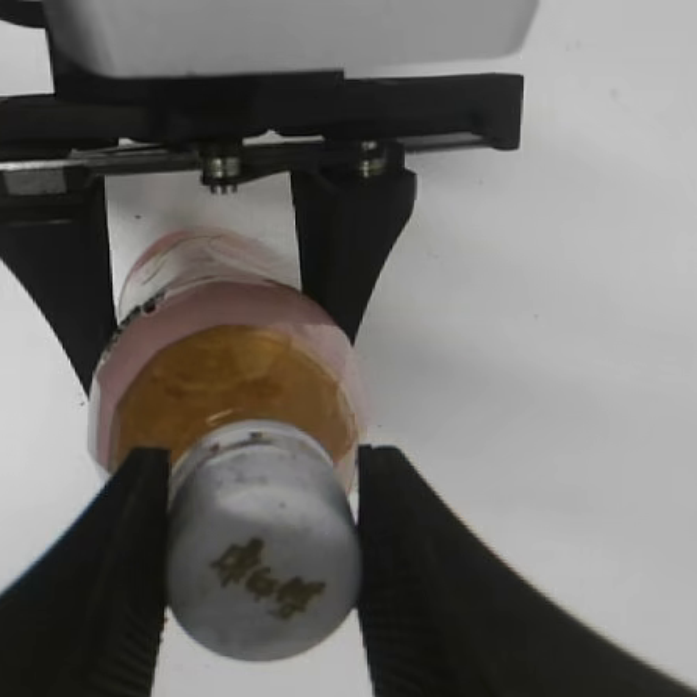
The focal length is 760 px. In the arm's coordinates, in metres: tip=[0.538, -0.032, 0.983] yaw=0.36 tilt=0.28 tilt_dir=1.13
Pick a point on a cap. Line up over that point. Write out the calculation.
Cap: at (266, 564)
Spot straight below the gripper: (266, 507)
Gap right in the image ≈ -0.004 m
Gap up in the image ≈ 0.000 m
Image right, in the arm's axes = (cos(yaw), sin(yaw)) = (cos(0.36), sin(0.36)) = (0.936, 0.352)
Image up, in the arm's axes = (-sin(yaw), cos(yaw)) = (-0.352, 0.936)
Move = gap right × image right + gap up × image up = -0.004 × (0.936, 0.352) + 0.000 × (-0.352, 0.936) = (-0.004, -0.001) m
Goal = tip + move = (0.538, -0.032) + (-0.004, -0.001) = (0.534, -0.033) m
Distance to move = √((-0.004)² + (-0.001)²) = 0.004 m
Lined up already (within 0.02 m)? 0.004 < 0.02, so yes
